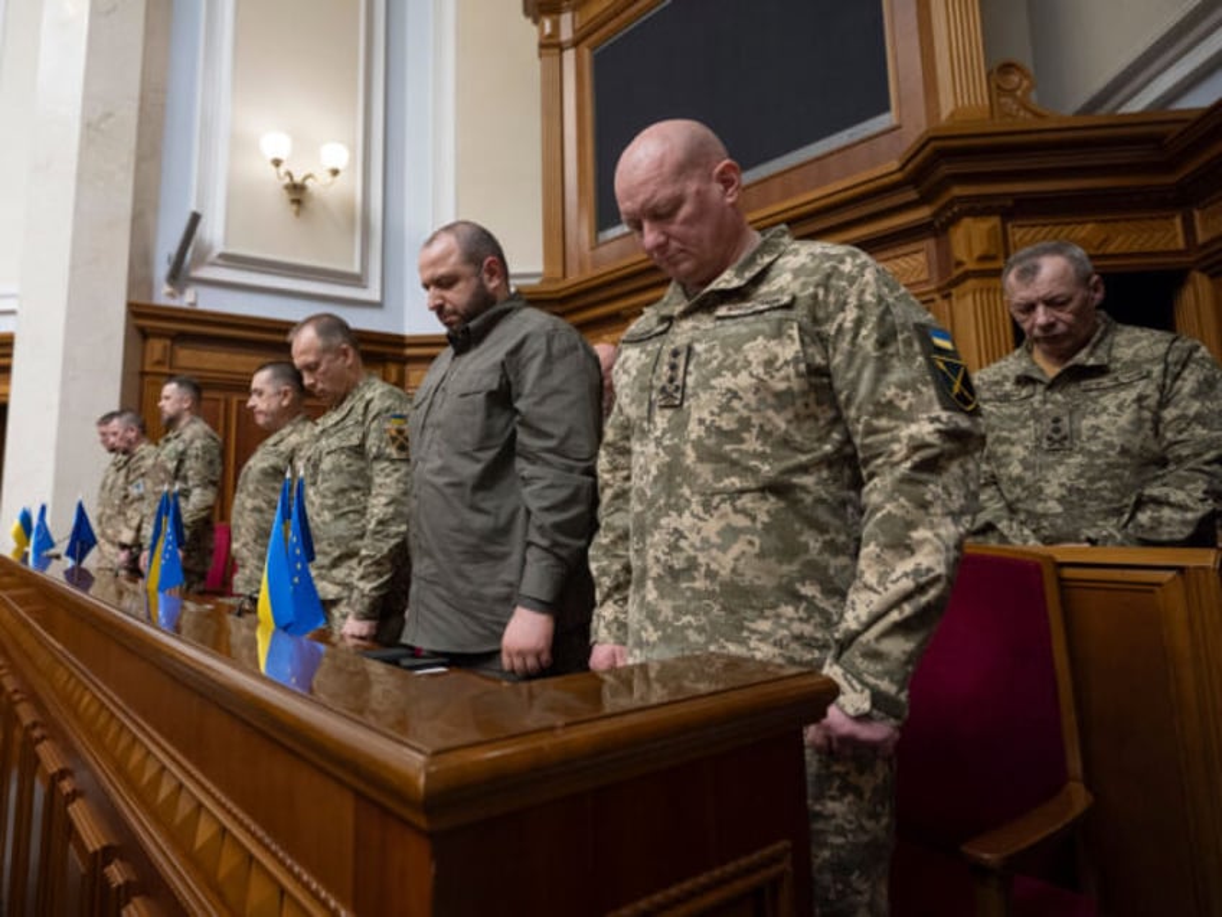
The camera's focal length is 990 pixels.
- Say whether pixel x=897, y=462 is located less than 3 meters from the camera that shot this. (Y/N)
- Y
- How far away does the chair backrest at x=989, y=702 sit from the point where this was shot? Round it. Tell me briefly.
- Around 1.6 meters.
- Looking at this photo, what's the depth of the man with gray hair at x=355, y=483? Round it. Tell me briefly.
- Approximately 2.7 meters.
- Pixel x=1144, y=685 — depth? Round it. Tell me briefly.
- Its depth is about 1.6 meters.
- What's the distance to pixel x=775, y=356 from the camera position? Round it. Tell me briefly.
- Maybe 1.4 meters.
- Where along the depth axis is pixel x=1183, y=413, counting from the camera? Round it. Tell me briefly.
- It's about 2.4 meters away.
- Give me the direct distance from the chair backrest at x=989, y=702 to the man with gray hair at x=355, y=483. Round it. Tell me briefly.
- Roughly 1.7 meters in a straight line.
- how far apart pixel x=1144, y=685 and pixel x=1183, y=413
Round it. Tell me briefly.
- ~1.0 meters
